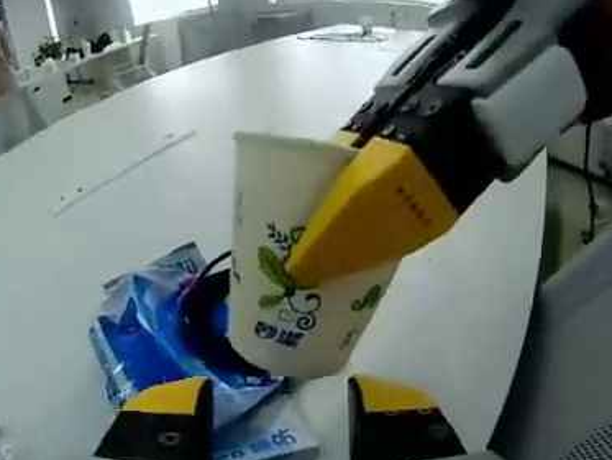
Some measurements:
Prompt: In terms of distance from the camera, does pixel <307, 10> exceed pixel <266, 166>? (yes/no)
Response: yes

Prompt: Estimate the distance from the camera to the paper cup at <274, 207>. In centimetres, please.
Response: It's roughly 10.0 centimetres from the lens.

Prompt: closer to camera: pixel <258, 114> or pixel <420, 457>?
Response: Pixel <420, 457> is nearer the lens.

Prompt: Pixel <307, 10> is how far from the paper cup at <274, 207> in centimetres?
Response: The distance is about 297.8 centimetres.

